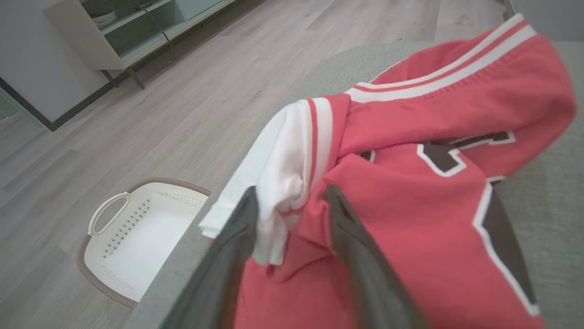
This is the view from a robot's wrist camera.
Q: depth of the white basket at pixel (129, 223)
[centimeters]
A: The white basket at pixel (129, 223) sits about 55.2 cm away.
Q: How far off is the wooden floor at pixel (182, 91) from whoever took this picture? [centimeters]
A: Estimated at 119.1 cm.
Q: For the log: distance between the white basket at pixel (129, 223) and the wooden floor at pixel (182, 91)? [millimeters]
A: About 876 mm, straight-line.
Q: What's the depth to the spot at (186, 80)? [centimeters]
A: I'd say 127.4 cm.
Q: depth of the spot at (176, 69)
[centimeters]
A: Approximately 141.8 cm.
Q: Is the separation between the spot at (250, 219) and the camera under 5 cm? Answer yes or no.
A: No
